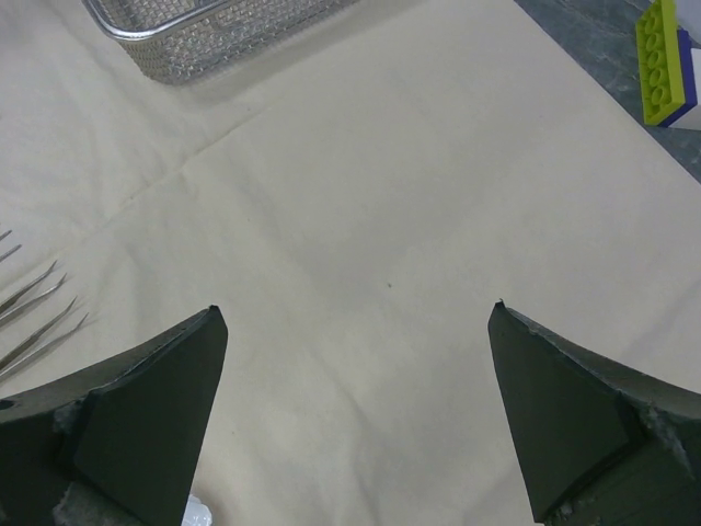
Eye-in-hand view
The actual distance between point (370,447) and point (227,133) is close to 0.24 metres.
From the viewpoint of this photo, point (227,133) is 0.34 metres away.
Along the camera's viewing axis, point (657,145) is 0.36 metres out.
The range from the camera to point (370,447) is 0.29 metres.
